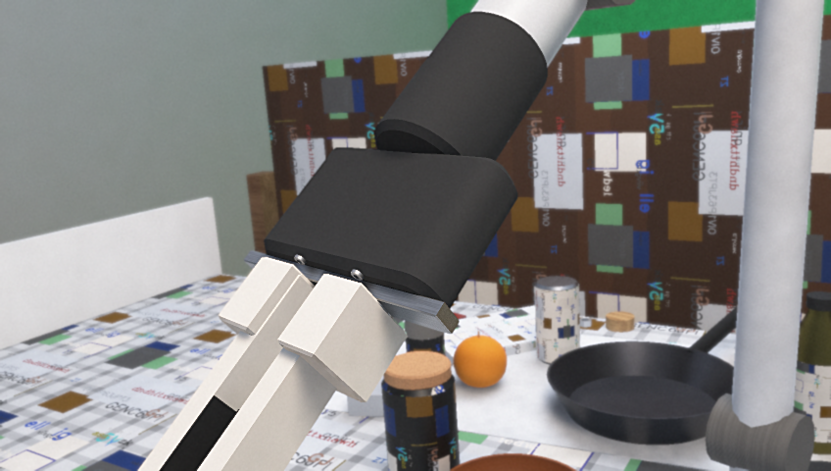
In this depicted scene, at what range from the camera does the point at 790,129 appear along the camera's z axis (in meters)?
0.503

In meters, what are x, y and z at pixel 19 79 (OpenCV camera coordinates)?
(-1.885, -0.739, 3.452)

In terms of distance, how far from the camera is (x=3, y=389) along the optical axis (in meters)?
1.145

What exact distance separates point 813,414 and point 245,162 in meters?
3.843

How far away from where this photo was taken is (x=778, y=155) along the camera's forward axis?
1.666 ft

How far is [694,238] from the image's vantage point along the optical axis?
1409 mm

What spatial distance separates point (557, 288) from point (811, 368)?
35.8 centimetres

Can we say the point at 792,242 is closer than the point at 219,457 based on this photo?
No

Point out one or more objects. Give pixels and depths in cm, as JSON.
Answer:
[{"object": "jar", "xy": [420, 413], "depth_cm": 72.8}, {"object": "can", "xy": [557, 317], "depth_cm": 106.3}]

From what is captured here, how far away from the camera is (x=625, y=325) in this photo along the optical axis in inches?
47.20

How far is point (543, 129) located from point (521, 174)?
4.30 inches

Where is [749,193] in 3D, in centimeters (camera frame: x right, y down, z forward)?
(24.3, -3.0, 52.9)

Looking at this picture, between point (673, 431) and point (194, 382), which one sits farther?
point (194, 382)

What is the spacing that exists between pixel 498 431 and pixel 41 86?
11.112 ft

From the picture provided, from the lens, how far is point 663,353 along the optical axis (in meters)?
1.015

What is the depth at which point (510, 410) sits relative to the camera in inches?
37.42

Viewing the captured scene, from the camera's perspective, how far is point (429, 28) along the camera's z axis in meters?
5.142

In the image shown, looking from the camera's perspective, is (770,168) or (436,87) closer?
(436,87)
